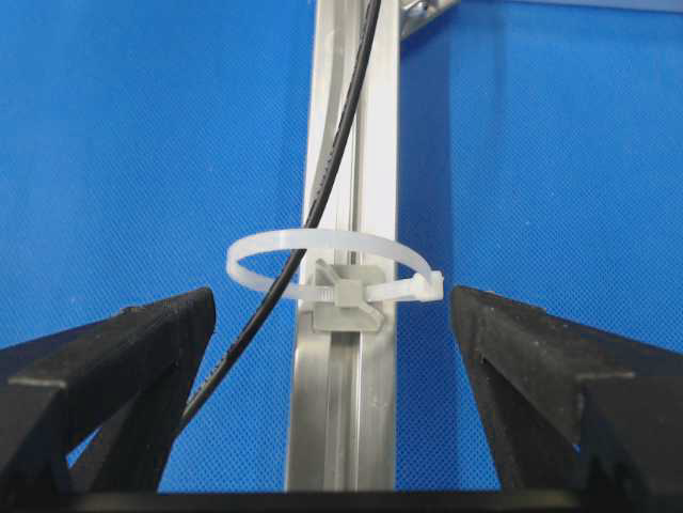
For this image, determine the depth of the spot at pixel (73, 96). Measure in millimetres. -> 259 millimetres.
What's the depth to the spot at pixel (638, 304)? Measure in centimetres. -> 23.3 centimetres.
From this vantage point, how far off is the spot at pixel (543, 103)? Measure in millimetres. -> 264 millimetres.
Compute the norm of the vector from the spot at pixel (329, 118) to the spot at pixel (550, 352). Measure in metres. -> 0.137 metres.
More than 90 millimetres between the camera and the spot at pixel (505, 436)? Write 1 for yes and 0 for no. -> 1
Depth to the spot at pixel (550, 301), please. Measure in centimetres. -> 23.2 centimetres.
